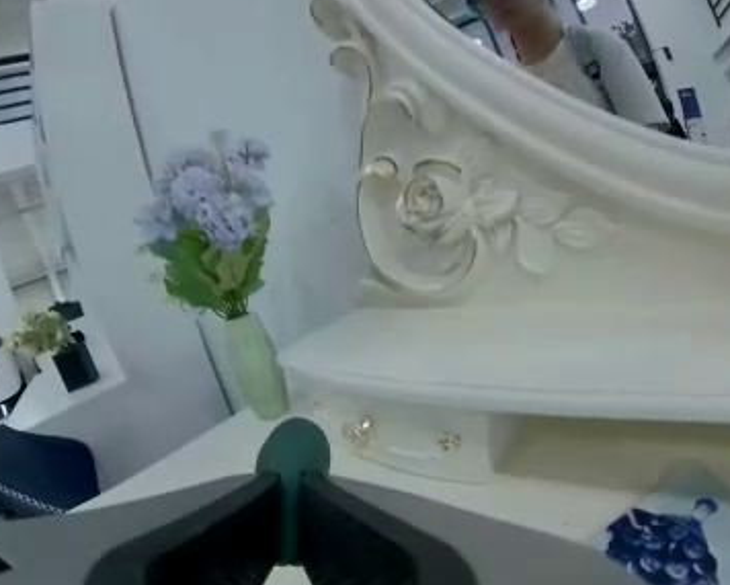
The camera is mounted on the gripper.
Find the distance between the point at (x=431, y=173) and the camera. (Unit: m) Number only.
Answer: 0.250
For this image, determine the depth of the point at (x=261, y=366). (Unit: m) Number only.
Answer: 0.316
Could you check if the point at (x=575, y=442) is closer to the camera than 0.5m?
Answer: Yes
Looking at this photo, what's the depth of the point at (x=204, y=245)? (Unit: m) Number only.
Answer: 0.247
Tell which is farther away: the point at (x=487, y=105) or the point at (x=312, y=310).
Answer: point at (x=312, y=310)
